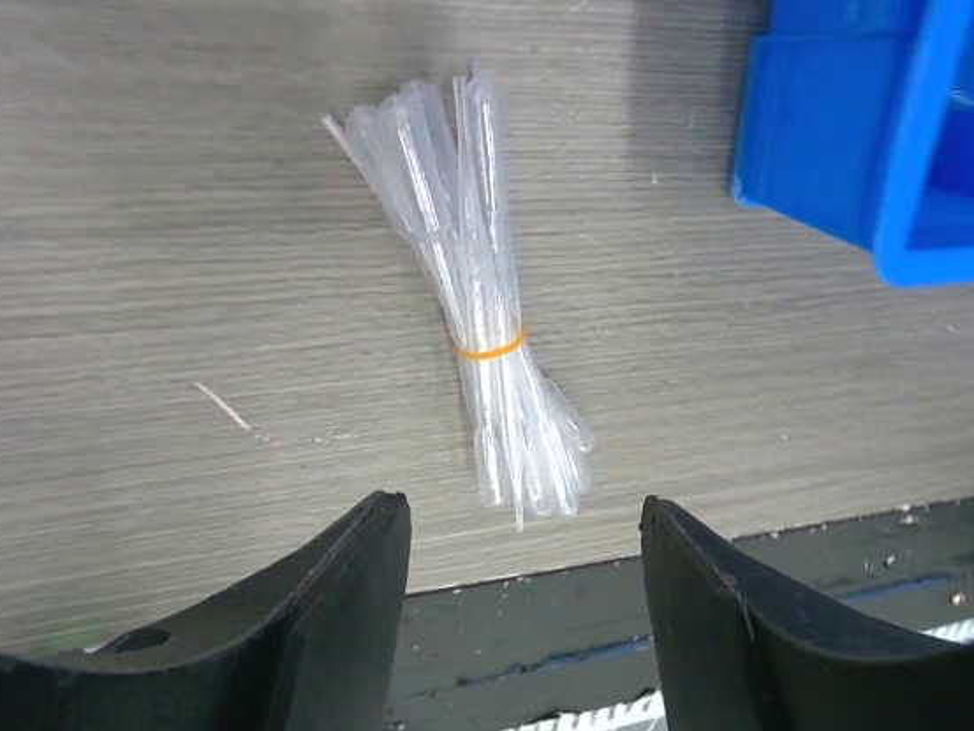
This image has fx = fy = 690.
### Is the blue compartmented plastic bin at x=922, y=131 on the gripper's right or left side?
Hmm, right.

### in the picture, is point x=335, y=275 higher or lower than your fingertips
Point x=335, y=275 is higher in the picture.

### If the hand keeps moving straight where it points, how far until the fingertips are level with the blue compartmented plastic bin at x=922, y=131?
Estimated 81 millimetres.

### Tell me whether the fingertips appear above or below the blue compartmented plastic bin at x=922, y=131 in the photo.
The fingertips appear below the blue compartmented plastic bin at x=922, y=131 in the photo.

